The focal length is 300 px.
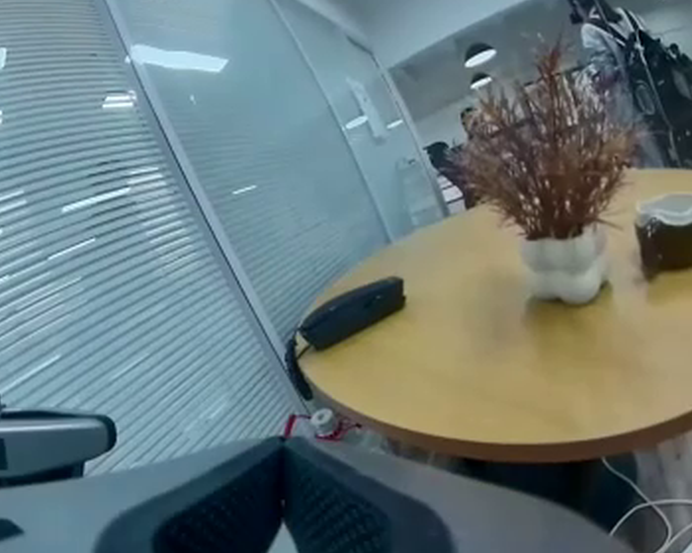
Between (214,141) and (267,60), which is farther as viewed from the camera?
(267,60)

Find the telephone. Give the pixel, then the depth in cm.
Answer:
(352, 311), 49.0 cm

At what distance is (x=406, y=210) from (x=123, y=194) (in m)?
1.91

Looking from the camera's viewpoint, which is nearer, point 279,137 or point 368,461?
point 368,461

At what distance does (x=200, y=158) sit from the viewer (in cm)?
73.4

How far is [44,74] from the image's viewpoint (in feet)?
1.28

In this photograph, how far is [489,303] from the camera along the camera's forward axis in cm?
40.9

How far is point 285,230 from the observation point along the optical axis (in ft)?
3.20

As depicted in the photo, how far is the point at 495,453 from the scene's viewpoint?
208 millimetres

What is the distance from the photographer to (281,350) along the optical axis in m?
0.81

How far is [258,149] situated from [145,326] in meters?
0.70

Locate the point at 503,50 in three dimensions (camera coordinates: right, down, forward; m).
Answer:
(2.234, -3.017, 3.392)

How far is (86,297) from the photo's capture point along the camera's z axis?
0.43 m

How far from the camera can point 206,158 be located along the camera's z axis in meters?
0.75

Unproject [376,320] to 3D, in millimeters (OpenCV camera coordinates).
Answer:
(52, 75, 504)

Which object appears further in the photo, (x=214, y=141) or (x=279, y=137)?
(x=279, y=137)

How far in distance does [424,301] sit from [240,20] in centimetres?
145.4

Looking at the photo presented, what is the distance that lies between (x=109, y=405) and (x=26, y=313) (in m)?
0.23
